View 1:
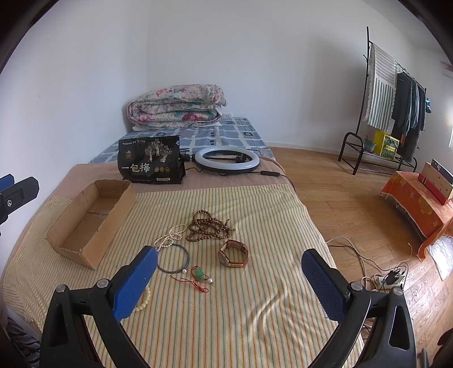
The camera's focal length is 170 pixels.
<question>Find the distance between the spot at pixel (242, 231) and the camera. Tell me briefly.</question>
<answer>Close to 391 millimetres.</answer>
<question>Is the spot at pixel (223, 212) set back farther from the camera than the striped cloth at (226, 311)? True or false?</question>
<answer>true</answer>
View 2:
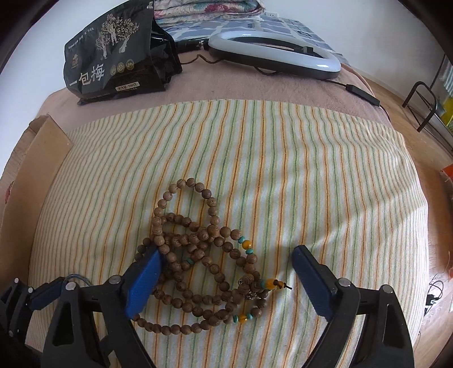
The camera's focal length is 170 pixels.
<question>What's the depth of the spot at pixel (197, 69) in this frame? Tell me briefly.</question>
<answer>The depth is 216 millimetres.</answer>
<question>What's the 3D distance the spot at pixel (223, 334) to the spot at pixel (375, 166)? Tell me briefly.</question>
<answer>198 millimetres</answer>
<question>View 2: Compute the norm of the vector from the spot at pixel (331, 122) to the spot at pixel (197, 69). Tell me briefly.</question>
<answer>I'd say 209 millimetres.</answer>
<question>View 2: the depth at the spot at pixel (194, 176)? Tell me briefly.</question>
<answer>129 millimetres or so.</answer>
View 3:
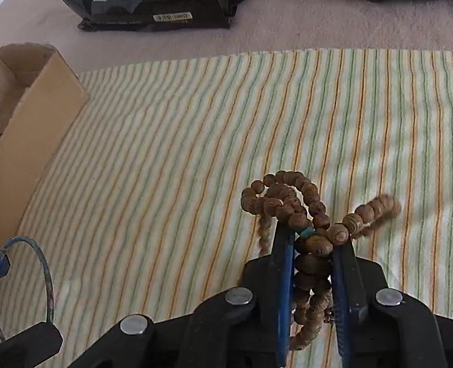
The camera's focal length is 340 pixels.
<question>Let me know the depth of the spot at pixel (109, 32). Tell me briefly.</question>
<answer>Approximately 368 millimetres.</answer>
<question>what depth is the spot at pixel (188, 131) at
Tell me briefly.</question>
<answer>Depth: 250 millimetres.</answer>
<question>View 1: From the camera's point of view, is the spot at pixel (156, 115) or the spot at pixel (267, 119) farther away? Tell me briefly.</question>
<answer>The spot at pixel (267, 119) is more distant.</answer>
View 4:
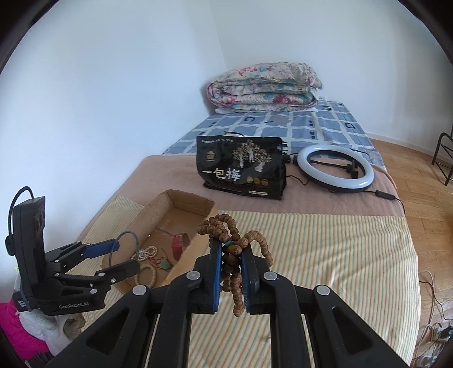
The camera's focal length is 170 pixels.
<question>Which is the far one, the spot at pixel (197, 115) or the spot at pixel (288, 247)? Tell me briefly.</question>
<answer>I think the spot at pixel (197, 115).</answer>
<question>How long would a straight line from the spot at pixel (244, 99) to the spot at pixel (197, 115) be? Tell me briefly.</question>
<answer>Roughly 327 millimetres.</answer>
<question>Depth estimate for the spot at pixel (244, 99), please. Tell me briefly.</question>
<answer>Maybe 1011 millimetres.</answer>
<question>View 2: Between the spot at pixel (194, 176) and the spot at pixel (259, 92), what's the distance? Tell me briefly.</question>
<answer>The distance is about 135 millimetres.</answer>
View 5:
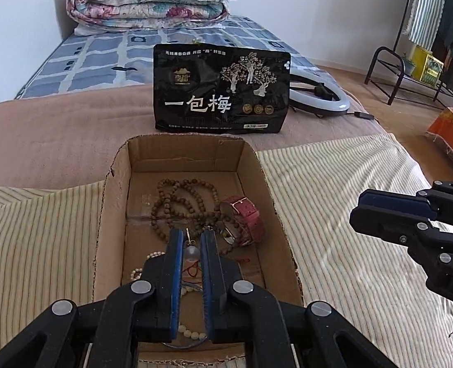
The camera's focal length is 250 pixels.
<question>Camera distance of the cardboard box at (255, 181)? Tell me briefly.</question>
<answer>The cardboard box at (255, 181) sits about 312 millimetres away.</answer>
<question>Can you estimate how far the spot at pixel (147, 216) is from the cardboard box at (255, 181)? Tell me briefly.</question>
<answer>Around 139 millimetres, point to point.</answer>
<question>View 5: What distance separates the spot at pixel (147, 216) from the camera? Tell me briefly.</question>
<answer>Its depth is about 300 millimetres.</answer>
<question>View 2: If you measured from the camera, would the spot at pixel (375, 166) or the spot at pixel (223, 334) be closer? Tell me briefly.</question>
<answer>The spot at pixel (223, 334) sits closer.</answer>
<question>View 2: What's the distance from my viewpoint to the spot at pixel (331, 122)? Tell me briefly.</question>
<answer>Roughly 151 millimetres from the viewpoint.</answer>
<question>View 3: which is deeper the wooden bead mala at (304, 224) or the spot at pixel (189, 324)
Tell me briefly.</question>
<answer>I'd go with the wooden bead mala at (304, 224).</answer>
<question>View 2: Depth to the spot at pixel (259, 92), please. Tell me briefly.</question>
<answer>Around 179 millimetres.</answer>
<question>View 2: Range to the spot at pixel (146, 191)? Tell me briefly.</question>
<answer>Depth: 127 millimetres.</answer>
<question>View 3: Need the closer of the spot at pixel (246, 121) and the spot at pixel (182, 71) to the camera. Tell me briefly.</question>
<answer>The spot at pixel (246, 121) is closer.</answer>
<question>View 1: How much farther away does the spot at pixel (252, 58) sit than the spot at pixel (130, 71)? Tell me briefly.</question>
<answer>About 293 millimetres further away.</answer>
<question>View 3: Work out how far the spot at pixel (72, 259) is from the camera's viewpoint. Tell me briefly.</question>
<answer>Looks like 233 millimetres.</answer>
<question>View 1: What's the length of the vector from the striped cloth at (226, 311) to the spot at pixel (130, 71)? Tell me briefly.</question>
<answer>Around 1646 millimetres, point to point.</answer>
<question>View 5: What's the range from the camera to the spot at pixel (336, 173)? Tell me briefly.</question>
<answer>420 millimetres or so.</answer>
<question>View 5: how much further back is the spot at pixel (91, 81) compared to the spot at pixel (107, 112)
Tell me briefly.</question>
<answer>That's about 104 millimetres.</answer>
